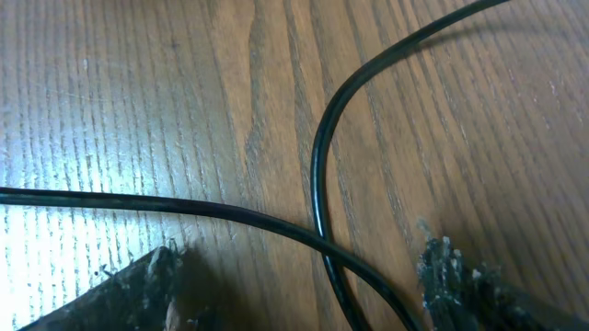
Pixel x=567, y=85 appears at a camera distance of 0.134 m.
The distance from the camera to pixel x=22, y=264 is 0.100 m.
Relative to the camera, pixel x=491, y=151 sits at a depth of 0.123 m.
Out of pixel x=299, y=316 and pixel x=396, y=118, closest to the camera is pixel x=299, y=316.
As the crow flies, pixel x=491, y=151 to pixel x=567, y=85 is 0.053 m.
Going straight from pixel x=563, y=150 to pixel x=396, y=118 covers 0.073 m.
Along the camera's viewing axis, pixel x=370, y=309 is 0.104 m out.
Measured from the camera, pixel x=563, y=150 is 0.125 m away.
